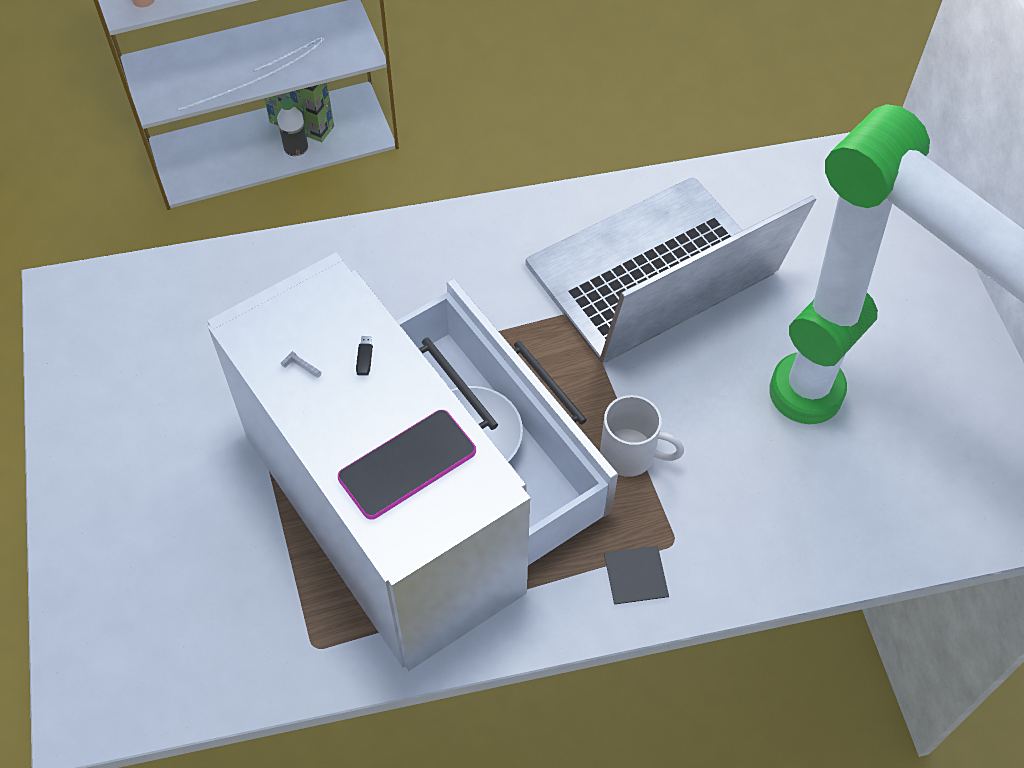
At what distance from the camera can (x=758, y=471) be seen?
1698 mm

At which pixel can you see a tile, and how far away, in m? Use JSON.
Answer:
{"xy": [636, 575], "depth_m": 1.614}

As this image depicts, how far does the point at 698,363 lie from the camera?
178.9cm

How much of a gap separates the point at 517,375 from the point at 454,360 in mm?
146

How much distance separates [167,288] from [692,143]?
178.2 cm

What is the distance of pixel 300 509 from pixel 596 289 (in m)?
0.541

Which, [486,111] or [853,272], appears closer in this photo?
[853,272]

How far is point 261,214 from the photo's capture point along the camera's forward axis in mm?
3138

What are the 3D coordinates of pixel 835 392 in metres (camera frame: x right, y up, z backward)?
(0.440, -0.012, -1.723)

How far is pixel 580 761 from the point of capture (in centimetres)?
243.2

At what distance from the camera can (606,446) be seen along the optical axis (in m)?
1.661

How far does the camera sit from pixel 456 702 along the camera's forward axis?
249.2cm

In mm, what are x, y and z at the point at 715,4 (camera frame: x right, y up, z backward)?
(569, 1062, -3543)

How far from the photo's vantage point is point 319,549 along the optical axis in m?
1.635

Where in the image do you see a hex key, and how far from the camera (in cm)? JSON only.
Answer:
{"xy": [301, 364], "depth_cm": 145.6}

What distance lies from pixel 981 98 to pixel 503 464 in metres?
0.902

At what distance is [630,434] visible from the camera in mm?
1722

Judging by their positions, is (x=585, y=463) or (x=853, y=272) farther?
(x=585, y=463)

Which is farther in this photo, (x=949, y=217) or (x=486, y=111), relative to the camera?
(x=486, y=111)
